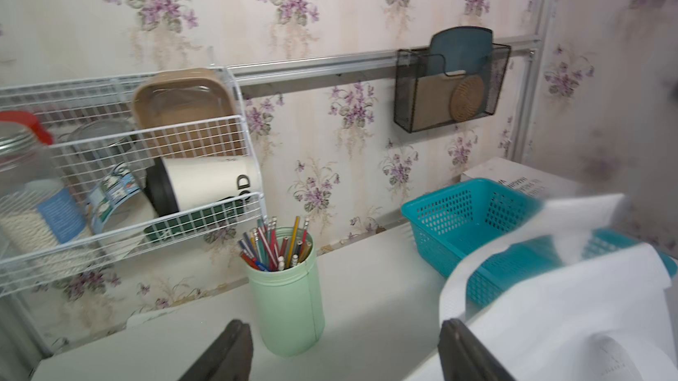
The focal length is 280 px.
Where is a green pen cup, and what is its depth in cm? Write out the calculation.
Location: (287, 292)
Edges: (256, 310), (320, 296)
Size in pixels = sqrt((320 - 256)^2 + (310 - 296)^2) = 66 px
Physical size ≈ 9.5 cm
Depth = focal length * physical size / size in pixels = 280 * 9.5 / 66 = 40.3 cm
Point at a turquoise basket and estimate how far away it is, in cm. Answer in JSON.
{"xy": [462, 215], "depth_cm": 67.2}
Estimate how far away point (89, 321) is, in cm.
50.4
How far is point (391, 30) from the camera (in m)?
0.598
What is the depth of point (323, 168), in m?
0.630
